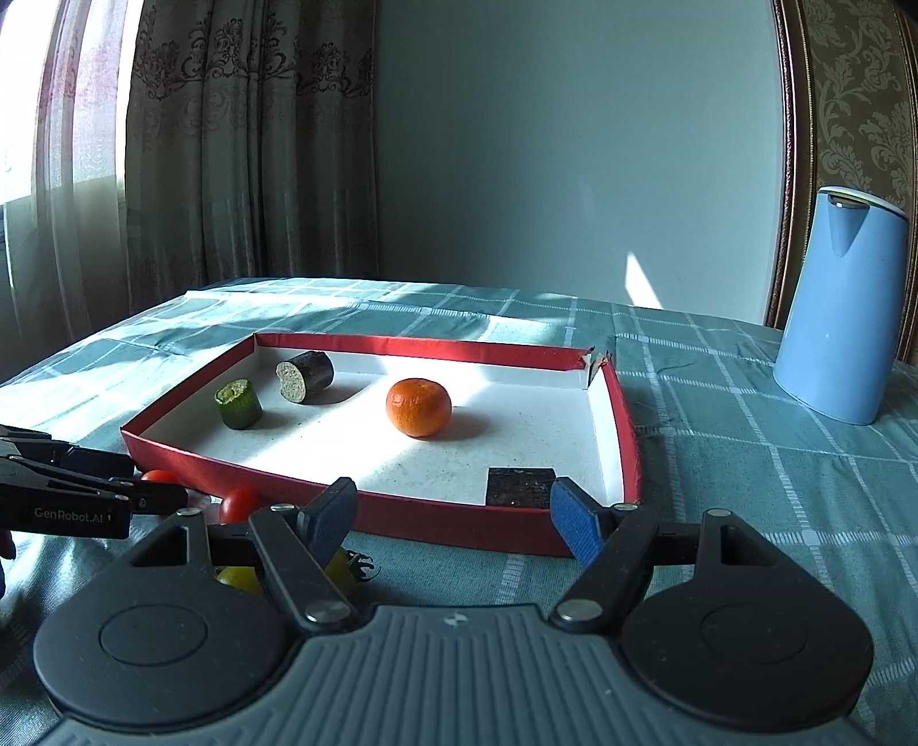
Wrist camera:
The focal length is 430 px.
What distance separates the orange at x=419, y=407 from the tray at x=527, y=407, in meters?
0.093 m
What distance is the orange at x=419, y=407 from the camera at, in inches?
10.8 in
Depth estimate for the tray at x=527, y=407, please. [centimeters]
32.4 cm
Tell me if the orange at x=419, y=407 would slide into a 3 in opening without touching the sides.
Yes
